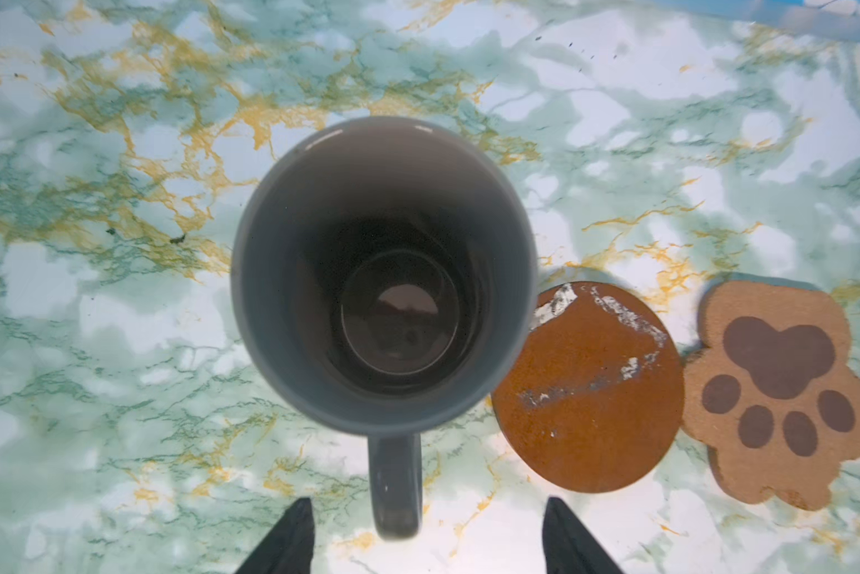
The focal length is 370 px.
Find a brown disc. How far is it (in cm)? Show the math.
Pixel: (590, 395)
Edges: (551, 482), (639, 299)
Span in pixels = √((639 − 551)² + (482 − 299)²) = 203 px
True span ≈ 10.9 cm
Depth = focal length × true span / span in pixels = 370 × 10.9 / 203 = 19.9 cm
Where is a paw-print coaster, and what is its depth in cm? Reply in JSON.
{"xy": [779, 406], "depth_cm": 21.9}
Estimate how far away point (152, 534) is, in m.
0.204
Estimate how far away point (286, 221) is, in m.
0.110
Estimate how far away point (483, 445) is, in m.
0.216
